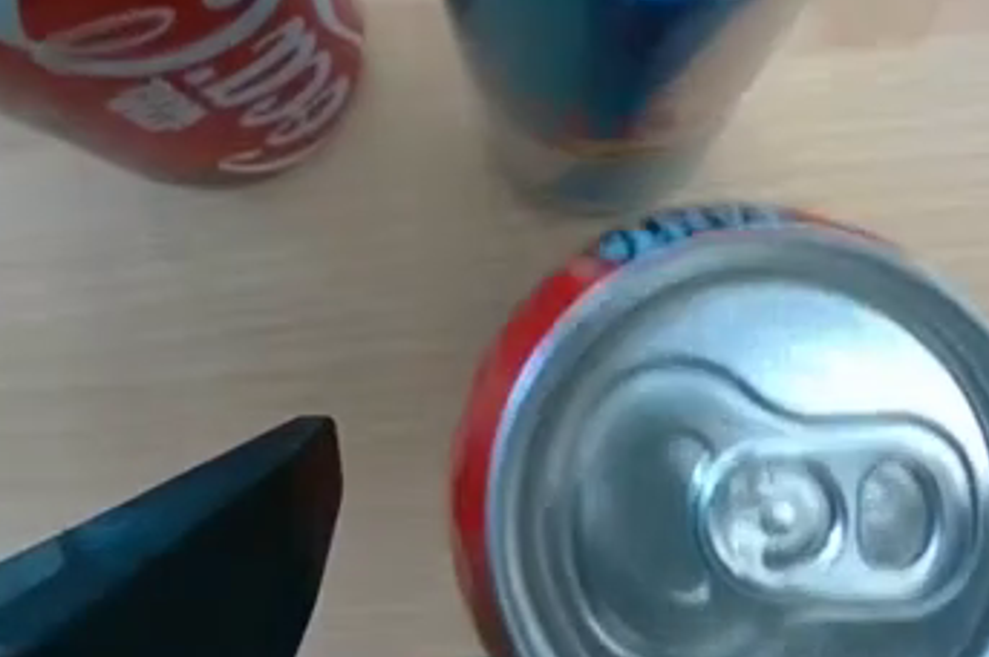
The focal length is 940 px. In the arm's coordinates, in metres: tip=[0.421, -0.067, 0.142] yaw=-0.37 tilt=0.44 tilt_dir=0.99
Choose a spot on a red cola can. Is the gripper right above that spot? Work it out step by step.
Red cola can: pixel (762, 514)
Going straight down, the gripper lands at: (693, 459)
Offset right in the image: about 0.002 m
Offset up in the image: about -0.003 m
Image right, in the arm's axes = (cos(yaw), sin(yaw)) = (cos(-0.37), sin(-0.37)) = (0.932, -0.362)
Image up, in the arm's axes = (-sin(yaw), cos(yaw)) = (0.362, 0.932)
Move = offset right * image right + offset up * image up = 0.002 * (0.932, -0.362) + (-0.003) * (0.362, 0.932) = (0.001, -0.004) m
New position = tip + move = (0.421, -0.067) + (0.001, -0.004) = (0.422, -0.071) m
Length of the move = sqrt(0.001^2 + (-0.004)^2) = 0.004 m
Lined up (within 0.02 m)? 0.004 < 0.02, so yes
